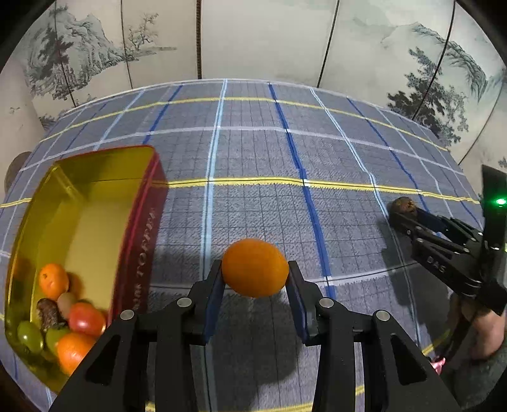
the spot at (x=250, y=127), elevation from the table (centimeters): 0.0
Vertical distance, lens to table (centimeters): 15.3
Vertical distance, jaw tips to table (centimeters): 2.5
